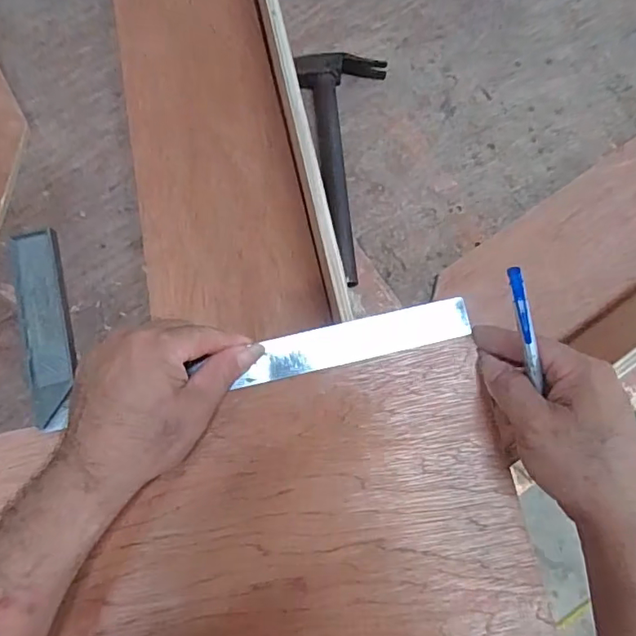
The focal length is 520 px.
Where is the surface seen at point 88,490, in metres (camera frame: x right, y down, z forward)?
(-0.122, 0.092, 0.277)

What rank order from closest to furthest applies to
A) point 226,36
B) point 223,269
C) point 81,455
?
1. point 81,455
2. point 223,269
3. point 226,36

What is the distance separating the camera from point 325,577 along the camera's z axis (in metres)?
0.331

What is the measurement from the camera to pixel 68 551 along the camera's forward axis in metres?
0.272

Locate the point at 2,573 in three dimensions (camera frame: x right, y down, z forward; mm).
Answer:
(-158, 128, 260)

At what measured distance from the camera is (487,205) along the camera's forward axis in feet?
2.051

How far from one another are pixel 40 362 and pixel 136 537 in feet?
0.434

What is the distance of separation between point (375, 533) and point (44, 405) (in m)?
0.233

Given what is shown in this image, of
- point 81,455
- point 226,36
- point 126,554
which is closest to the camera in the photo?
point 81,455

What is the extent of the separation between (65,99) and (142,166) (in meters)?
0.158

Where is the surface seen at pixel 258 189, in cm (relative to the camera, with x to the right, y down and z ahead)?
(-7.0, -15.1, 61.2)

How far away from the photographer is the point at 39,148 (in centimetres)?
64.8

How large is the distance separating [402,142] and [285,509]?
47.6cm

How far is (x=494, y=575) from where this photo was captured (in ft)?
1.089

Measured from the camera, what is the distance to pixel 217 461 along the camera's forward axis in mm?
350

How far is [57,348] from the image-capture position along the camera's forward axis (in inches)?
13.91

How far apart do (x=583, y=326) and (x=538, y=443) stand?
1.096 ft

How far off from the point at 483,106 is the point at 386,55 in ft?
0.459

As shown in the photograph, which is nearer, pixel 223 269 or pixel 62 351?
pixel 62 351

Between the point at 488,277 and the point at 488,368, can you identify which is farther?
the point at 488,277

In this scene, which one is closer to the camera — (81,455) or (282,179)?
(81,455)

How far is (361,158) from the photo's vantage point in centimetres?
64.2

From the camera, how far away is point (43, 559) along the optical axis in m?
0.266
